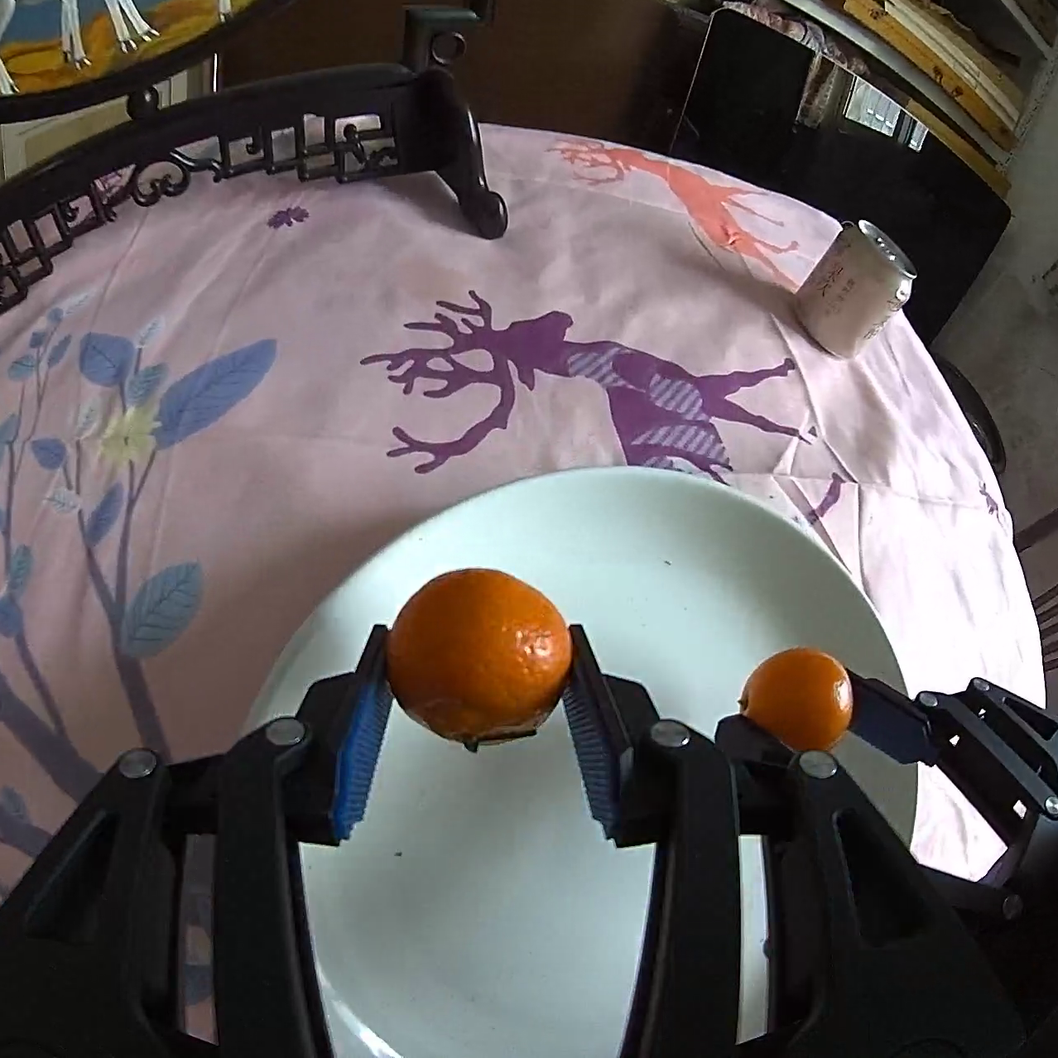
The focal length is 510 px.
### Of the white plate and the mandarin at (477, 645), which is a longer way from the camera?
the white plate

### Not the length, the width: how wide is the mandarin at (477, 645)?
around 1.5 inches

